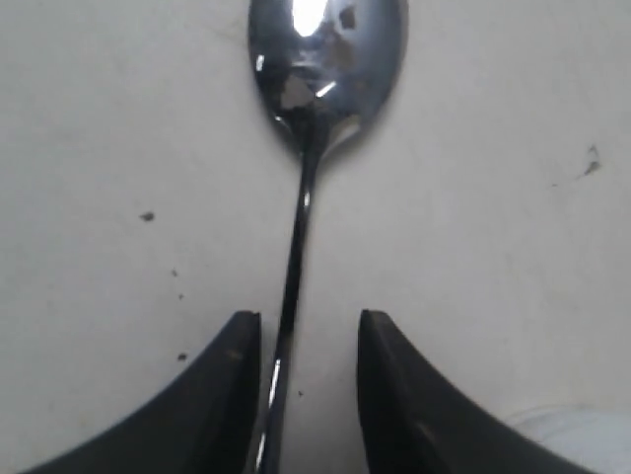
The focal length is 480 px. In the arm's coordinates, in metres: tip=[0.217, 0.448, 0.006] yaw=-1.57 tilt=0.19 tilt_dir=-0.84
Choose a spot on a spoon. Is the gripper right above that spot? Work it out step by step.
Spoon: at (325, 59)
Spot straight below the gripper: (302, 317)
Gap right in the image ≈ 0.003 m
Gap up in the image ≈ 0.069 m
Image right, in the arm's axes = (cos(yaw), sin(yaw)) = (cos(-1.57), sin(-1.57)) = (0.001, -1.000)
Image up, in the arm's axes = (-sin(yaw), cos(yaw)) = (1.000, 0.001)
Move = gap right × image right + gap up × image up = 0.003 × (0.001, -1.000) + 0.069 × (1.000, 0.001) = (0.069, -0.003) m
Goal = tip + move = (0.217, 0.448) + (0.069, -0.003) = (0.286, 0.445) m
Length of the move = √(0.069² + (-0.003)²) = 0.069 m
Lined up (within 0.02 m)? 0.069 ≥ 0.02, so no
